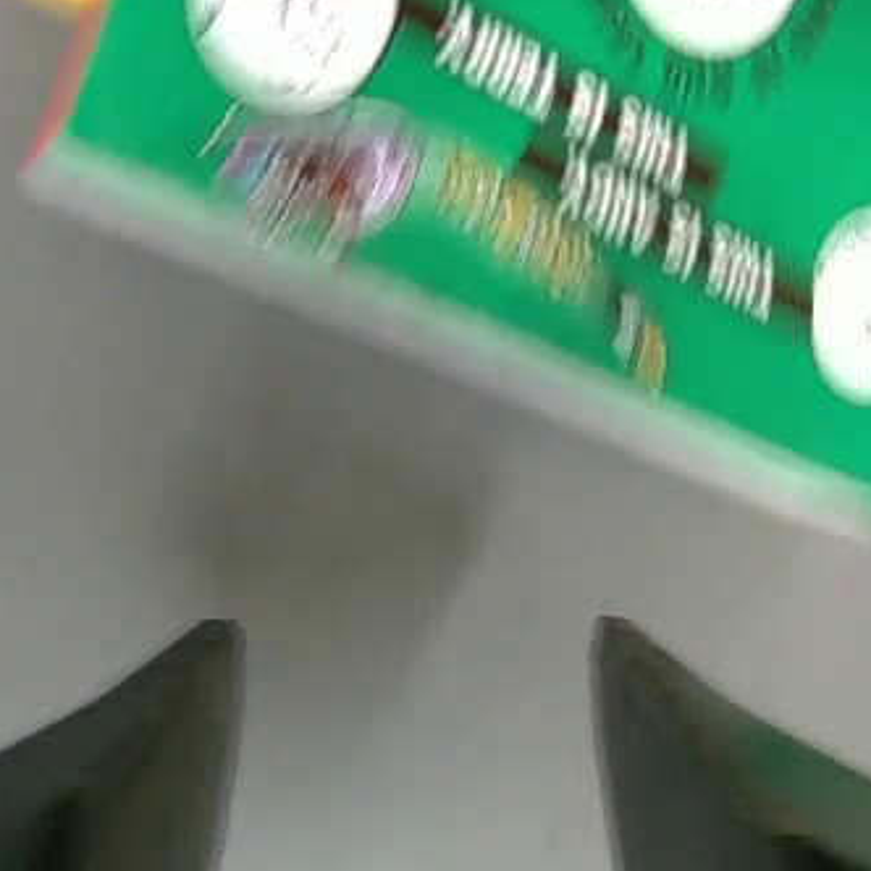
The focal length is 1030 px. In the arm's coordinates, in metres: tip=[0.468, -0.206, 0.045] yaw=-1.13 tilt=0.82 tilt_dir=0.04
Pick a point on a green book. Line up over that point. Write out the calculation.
Green book: at (604, 121)
Spot straight below the gripper: (354, 610)
Gap right in the picture ≈ 0.018 m
Gap up in the picture ≈ 0.070 m
Picture right, in the arm's axes = (cos(yaw), sin(yaw)) = (cos(-1.13), sin(-1.13)) = (0.427, -0.904)
Picture up, in the arm's axes = (-sin(yaw), cos(yaw)) = (0.904, 0.427)
Move = gap right * picture right + gap up * picture up = 0.018 * (0.427, -0.904) + 0.070 * (0.904, 0.427) = (0.071, 0.014) m
New position = tip + move = (0.468, -0.206) + (0.071, 0.014) = (0.539, -0.192) m
Length of the move = sqrt(0.071^2 + 0.014^2) = 0.072 m
Lined up before the move (within 0.02 m)? 0.072 >= 0.02, so no
